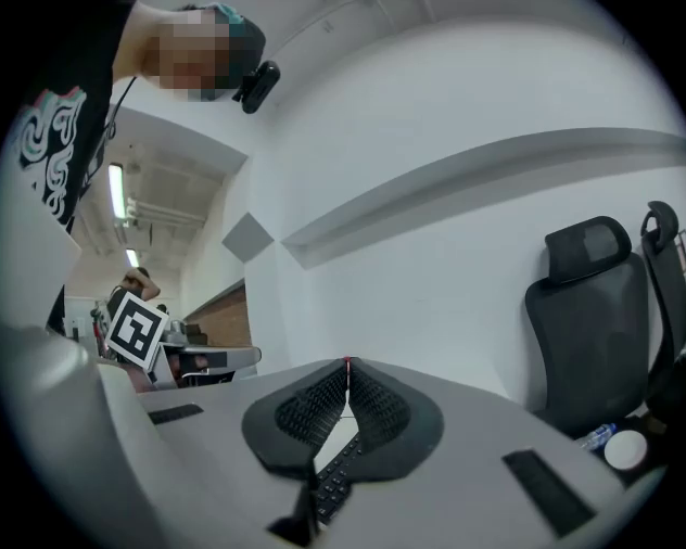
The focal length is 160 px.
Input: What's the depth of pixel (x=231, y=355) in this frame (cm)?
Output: ~17.0 cm
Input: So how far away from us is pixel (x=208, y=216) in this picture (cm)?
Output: ~244.3 cm
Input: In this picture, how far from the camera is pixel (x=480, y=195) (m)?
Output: ~0.506 m
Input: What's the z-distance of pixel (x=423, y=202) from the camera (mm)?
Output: ~638 mm
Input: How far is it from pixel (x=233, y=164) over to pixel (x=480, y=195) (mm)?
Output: ~1566 mm
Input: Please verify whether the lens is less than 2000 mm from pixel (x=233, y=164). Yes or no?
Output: Yes
